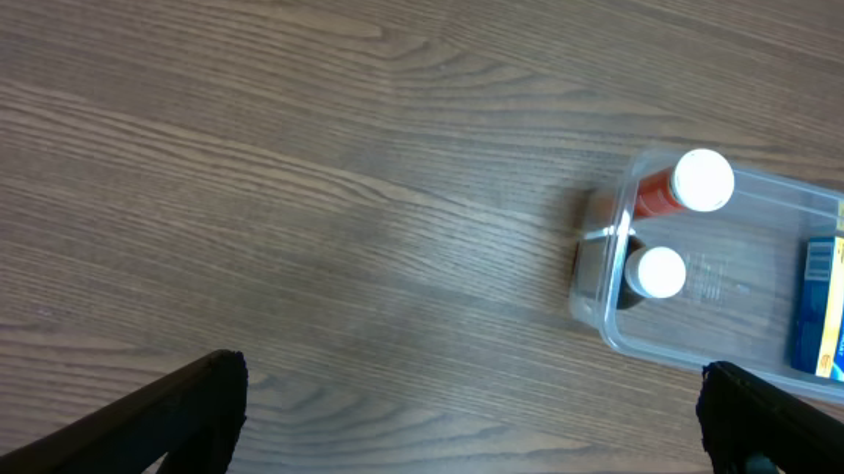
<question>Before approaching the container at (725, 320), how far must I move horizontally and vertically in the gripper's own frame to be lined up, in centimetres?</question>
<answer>right 21.5, down 18.7</answer>
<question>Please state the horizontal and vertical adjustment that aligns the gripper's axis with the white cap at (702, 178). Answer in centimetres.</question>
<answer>right 12.6, down 2.5</answer>
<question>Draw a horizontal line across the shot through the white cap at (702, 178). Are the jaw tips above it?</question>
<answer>no</answer>
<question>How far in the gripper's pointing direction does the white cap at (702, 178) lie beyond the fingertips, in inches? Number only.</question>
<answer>6.7</answer>
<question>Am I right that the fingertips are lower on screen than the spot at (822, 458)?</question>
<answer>no</answer>
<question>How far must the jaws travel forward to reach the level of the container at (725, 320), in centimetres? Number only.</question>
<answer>24.8</answer>
